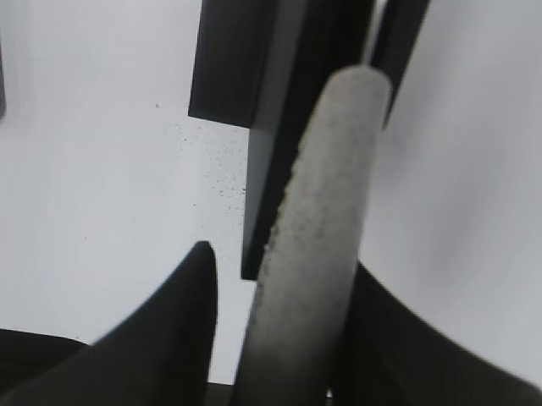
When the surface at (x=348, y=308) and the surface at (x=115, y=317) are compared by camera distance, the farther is the surface at (x=115, y=317).
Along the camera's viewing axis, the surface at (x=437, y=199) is twenty-three centimetres out.
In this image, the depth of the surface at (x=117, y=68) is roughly nineteen centimetres.
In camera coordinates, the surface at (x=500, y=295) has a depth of twenty-six centimetres.
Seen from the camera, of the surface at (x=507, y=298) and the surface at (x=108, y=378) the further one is the surface at (x=507, y=298).
